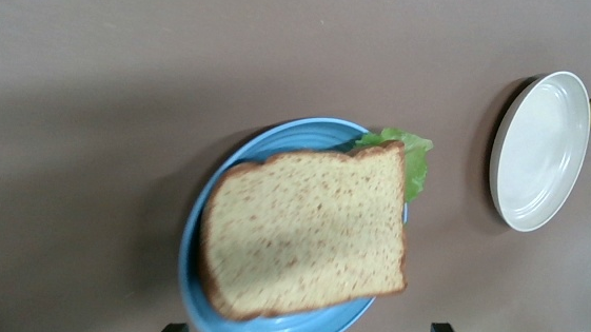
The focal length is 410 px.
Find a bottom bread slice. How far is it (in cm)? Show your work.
Pixel: (302, 235)
Endpoints: (201, 243), (401, 221)
Span in pixels = √((401 - 201)² + (243 - 221)²) = 201 px
Actual span ≈ 15.7 cm
Distance = focal length · actual span / span in pixels = 410 · 15.7 / 201 = 32.0 cm
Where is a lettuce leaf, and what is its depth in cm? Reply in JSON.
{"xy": [416, 145], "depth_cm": 34.8}
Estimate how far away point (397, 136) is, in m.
0.35
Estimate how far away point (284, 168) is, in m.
0.28
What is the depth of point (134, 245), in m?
0.27
